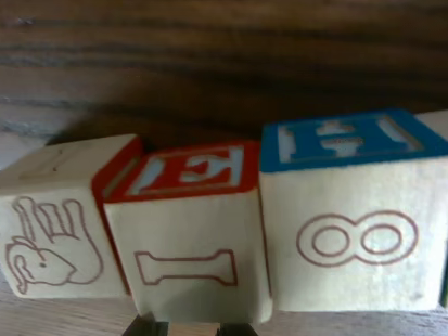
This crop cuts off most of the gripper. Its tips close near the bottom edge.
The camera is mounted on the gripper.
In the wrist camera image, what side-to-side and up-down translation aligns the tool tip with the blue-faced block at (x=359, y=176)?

Right: 1.1 inches, up: 2.0 inches

